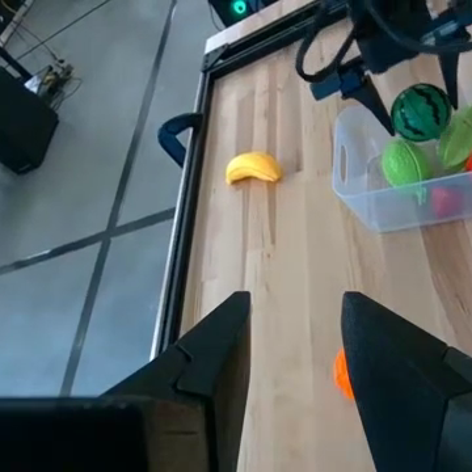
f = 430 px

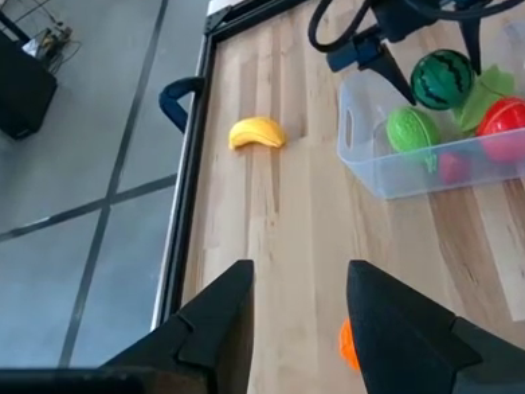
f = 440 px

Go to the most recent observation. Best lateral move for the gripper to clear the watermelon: left.
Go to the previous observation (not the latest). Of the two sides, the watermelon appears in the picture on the right.
